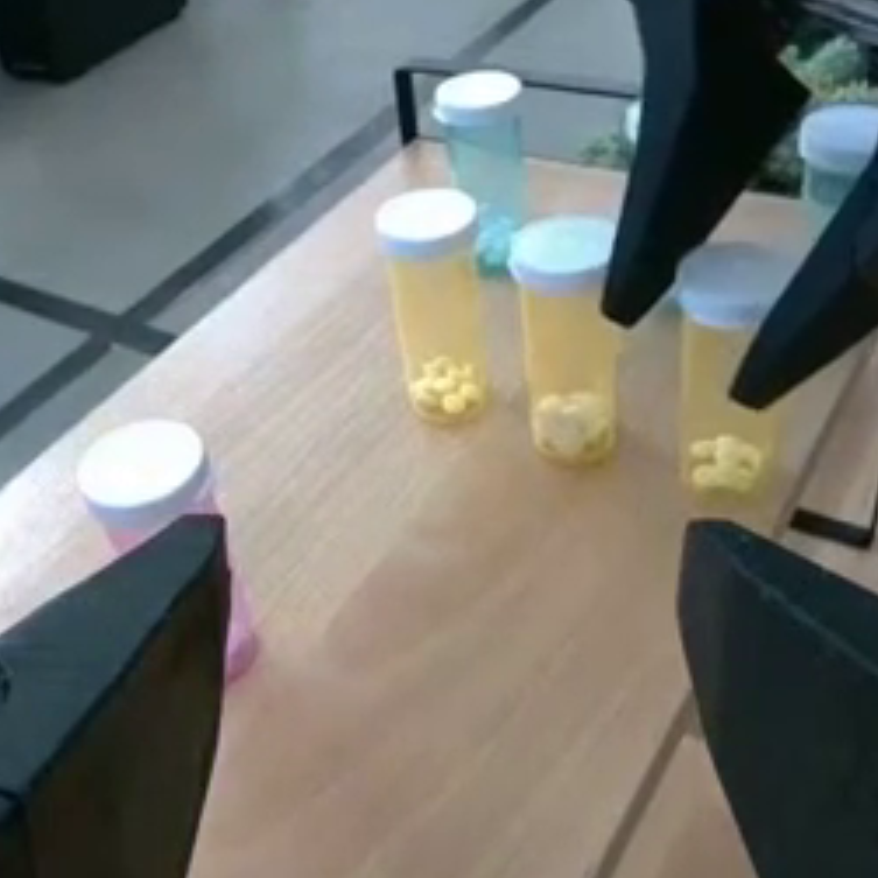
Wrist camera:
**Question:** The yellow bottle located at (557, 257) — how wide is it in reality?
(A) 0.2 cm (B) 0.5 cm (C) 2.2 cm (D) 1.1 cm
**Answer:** (C)

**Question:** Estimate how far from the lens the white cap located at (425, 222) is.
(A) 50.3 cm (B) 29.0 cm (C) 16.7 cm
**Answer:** (B)

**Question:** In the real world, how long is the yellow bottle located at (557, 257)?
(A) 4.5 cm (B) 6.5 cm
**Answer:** (B)

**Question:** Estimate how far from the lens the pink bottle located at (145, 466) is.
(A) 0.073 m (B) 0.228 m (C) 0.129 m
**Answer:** (B)

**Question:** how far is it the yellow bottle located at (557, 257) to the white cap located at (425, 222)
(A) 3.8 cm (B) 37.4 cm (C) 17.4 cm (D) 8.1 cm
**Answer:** (A)

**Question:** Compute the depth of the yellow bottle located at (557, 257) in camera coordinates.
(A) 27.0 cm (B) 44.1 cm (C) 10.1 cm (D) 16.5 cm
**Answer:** (A)

